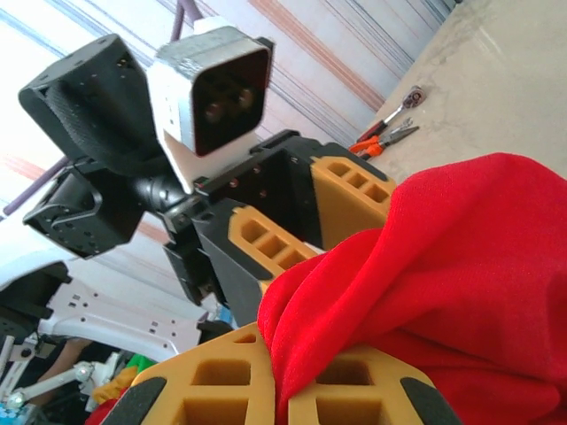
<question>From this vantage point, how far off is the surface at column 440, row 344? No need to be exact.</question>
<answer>About 8 cm.</answer>
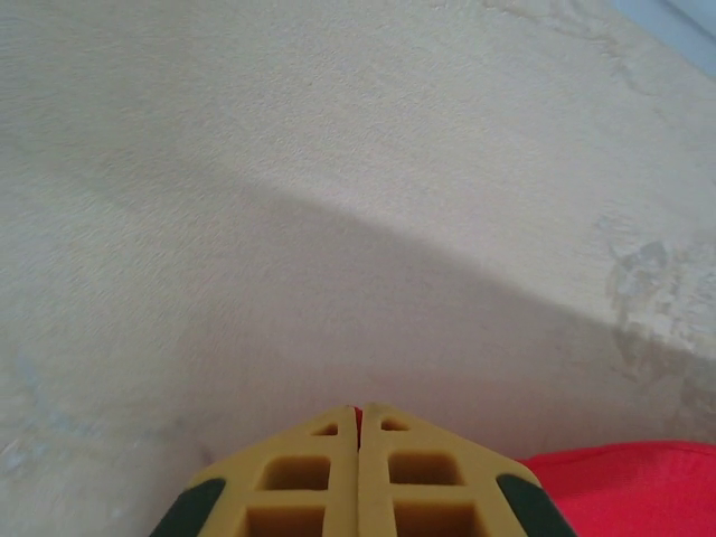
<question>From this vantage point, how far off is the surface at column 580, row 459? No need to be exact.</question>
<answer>About 22 cm.</answer>
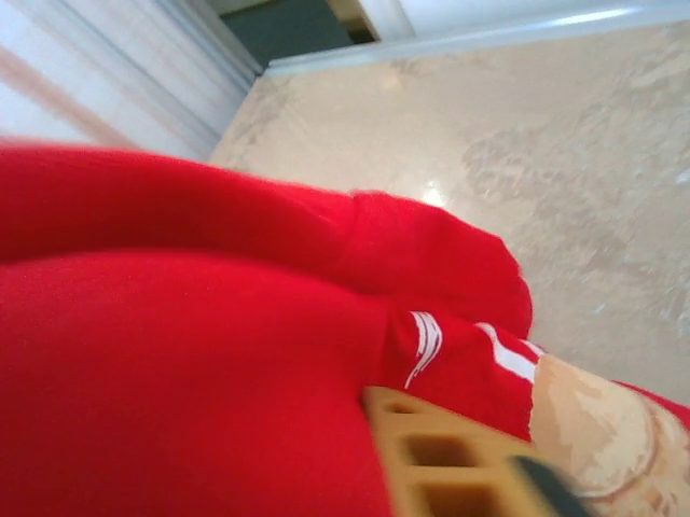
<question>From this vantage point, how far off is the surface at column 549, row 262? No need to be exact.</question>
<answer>About 33 cm.</answer>
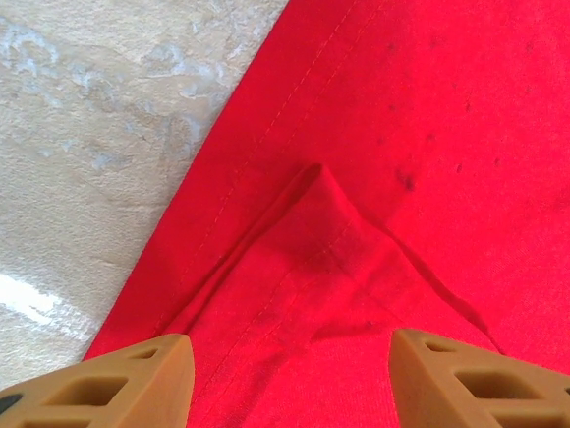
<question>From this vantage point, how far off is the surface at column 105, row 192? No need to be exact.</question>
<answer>About 10 cm.</answer>
